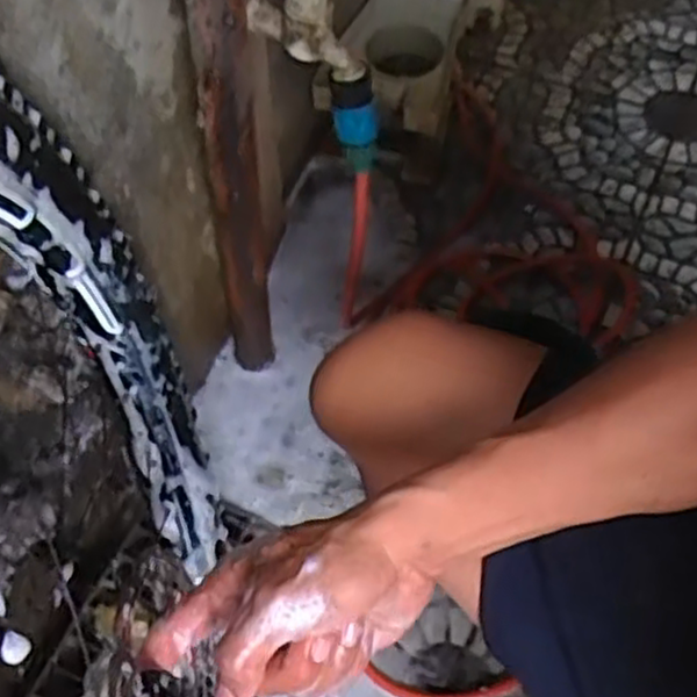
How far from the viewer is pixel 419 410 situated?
506 millimetres

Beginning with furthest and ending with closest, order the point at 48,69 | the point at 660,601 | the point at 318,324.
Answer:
1. the point at 318,324
2. the point at 48,69
3. the point at 660,601

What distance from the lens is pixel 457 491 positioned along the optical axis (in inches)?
16.09

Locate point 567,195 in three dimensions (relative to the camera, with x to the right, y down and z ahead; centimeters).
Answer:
(27.0, -18.7, 107.4)

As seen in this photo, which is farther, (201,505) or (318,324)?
(318,324)

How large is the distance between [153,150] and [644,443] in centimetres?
45.5

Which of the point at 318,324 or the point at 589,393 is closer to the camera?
the point at 589,393

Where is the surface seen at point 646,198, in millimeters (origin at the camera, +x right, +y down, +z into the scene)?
(364, -182, 1063)

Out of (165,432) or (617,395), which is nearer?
(617,395)

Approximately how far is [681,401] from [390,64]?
843 mm

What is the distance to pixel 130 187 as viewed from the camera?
0.658m

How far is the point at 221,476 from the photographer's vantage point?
0.874 m

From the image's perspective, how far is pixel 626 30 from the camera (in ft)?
4.036

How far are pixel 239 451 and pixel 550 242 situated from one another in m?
0.454

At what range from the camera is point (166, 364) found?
656 millimetres

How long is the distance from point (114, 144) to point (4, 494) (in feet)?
0.974

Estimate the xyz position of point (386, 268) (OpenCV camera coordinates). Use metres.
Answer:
(0.045, -0.094, 1.034)

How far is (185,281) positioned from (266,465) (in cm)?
21.0

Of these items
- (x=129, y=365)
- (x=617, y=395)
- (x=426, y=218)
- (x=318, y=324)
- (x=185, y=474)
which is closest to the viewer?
(x=617, y=395)

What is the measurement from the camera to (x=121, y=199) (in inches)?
25.58

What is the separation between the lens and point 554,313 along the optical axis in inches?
38.03

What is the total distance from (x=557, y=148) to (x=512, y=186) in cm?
10.0

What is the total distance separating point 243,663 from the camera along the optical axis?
37.6 centimetres
